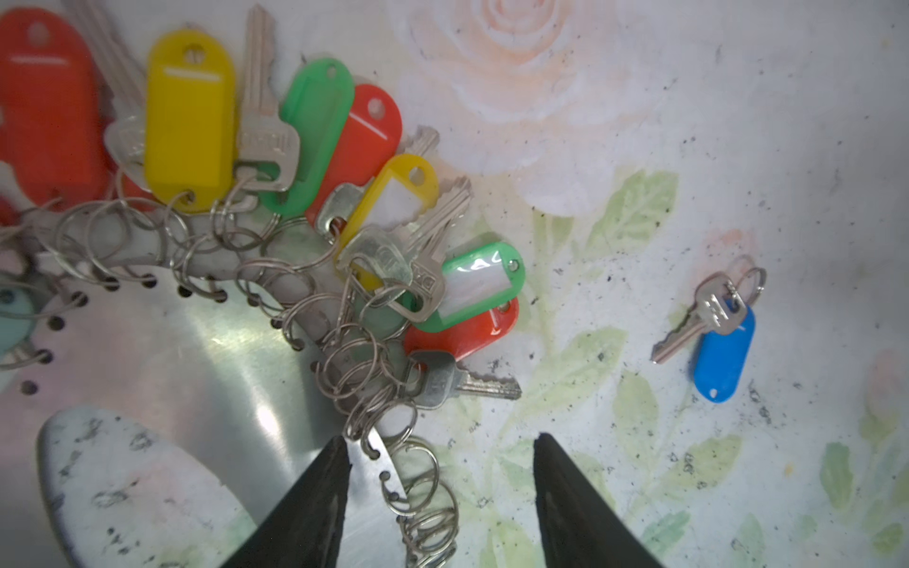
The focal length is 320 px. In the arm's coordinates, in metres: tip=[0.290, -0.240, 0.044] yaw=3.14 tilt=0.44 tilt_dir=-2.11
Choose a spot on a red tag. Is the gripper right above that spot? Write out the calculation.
Red tag: at (465, 338)
Spot straight below the gripper: (420, 404)
Error right in the image ≈ 0.018 m
Error up in the image ≈ 0.025 m
Image right, in the arm's axes = (cos(yaw), sin(yaw)) = (cos(3.14), sin(3.14)) = (-1.000, 0.002)
Image up, in the arm's axes = (-sin(yaw), cos(yaw)) = (-0.002, -1.000)
Move = error right · image right + error up · image up = 0.018 · (-1.000, 0.002) + 0.025 · (-0.002, -1.000) = (-0.018, -0.025) m
Goal = tip + move = (0.290, -0.240) + (-0.018, -0.025) = (0.272, -0.265) m
Distance to move = √((-0.018)² + (-0.025)²) = 0.031 m
Lined up (within 0.02 m)? 0.031 ≥ 0.02, so no
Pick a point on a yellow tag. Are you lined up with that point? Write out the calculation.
Yellow tag: at (191, 119)
Spot straight below the gripper: (420, 404)
Error right in the image ≈ -0.068 m
Error up in the image ≈ 0.093 m
Image right, in the arm's axes = (cos(yaw), sin(yaw)) = (cos(3.14), sin(3.14)) = (-1.000, 0.002)
Image up, in the arm's axes = (-sin(yaw), cos(yaw)) = (-0.002, -1.000)
Move = error right · image right + error up · image up = -0.068 · (-1.000, 0.002) + 0.093 · (-0.002, -1.000) = (0.068, -0.093) m
Goal = tip + move = (0.290, -0.240) + (0.068, -0.093) = (0.358, -0.333) m
Distance to move = √(0.068² + (-0.093)²) = 0.115 m
Lined up (within 0.02 m)? 0.115 ≥ 0.02, so no
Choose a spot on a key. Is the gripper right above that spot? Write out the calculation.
Key: at (437, 377)
Spot straight below the gripper: (420, 404)
Error right in the image ≈ 0.006 m
Error up in the image ≈ 0.011 m
Image right, in the arm's axes = (cos(yaw), sin(yaw)) = (cos(3.14), sin(3.14)) = (-1.000, 0.002)
Image up, in the arm's axes = (-sin(yaw), cos(yaw)) = (-0.002, -1.000)
Move = error right · image right + error up · image up = 0.006 · (-1.000, 0.002) + 0.011 · (-0.002, -1.000) = (-0.006, -0.011) m
Goal = tip + move = (0.290, -0.240) + (-0.006, -0.011) = (0.284, -0.251) m
Distance to move = √((-0.006)² + (-0.011)²) = 0.013 m
Lined up (within 0.02 m)? 0.013 < 0.02, so yes
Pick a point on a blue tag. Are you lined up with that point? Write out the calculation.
Blue tag: at (724, 350)
Spot straight below the gripper: (420, 404)
Error right in the image ≈ 0.148 m
Error up in the image ≈ 0.011 m
Image right, in the arm's axes = (cos(yaw), sin(yaw)) = (cos(3.14), sin(3.14)) = (-1.000, 0.002)
Image up, in the arm's axes = (-sin(yaw), cos(yaw)) = (-0.002, -1.000)
Move = error right · image right + error up · image up = 0.148 · (-1.000, 0.002) + 0.011 · (-0.002, -1.000) = (-0.148, -0.011) m
Goal = tip + move = (0.290, -0.240) + (-0.148, -0.011) = (0.142, -0.251) m
Distance to move = √((-0.148)² + (-0.011)²) = 0.148 m
Lined up (within 0.02 m)? 0.148 ≥ 0.02, so no
